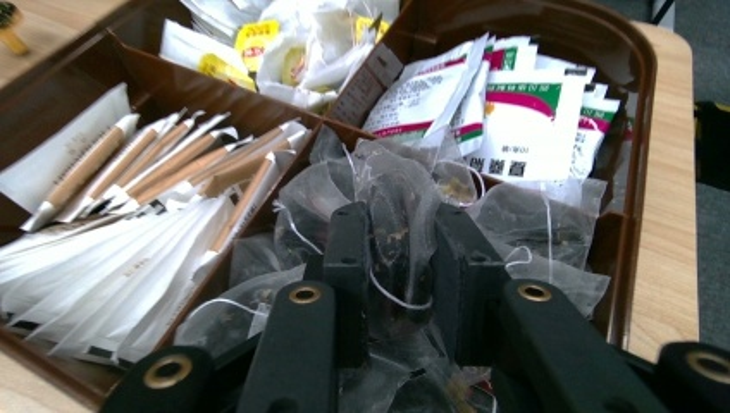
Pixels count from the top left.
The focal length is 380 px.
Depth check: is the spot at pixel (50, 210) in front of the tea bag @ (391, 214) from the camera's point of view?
nope
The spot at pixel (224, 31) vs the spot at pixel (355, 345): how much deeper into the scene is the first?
13.9cm, approximately.
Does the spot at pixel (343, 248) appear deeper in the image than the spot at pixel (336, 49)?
nope
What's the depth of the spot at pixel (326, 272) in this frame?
Its depth is about 7.3cm.
